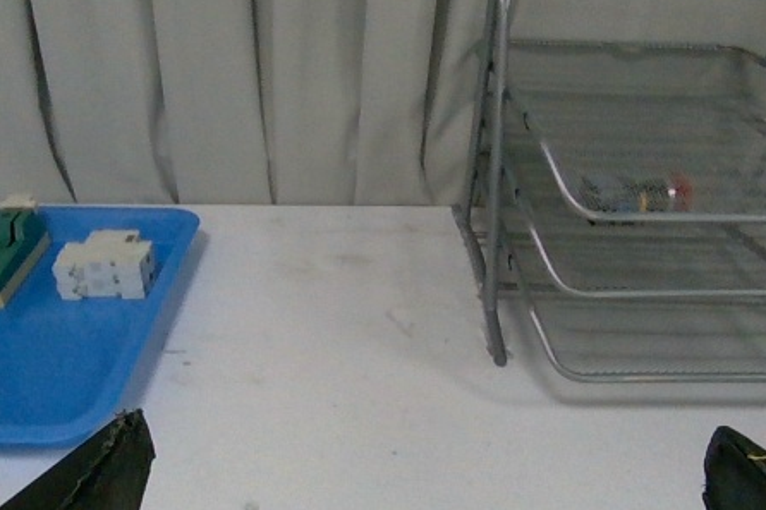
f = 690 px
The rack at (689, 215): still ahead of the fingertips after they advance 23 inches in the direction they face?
no
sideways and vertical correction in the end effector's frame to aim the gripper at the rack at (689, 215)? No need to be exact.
right 8 inches, then down 4 inches
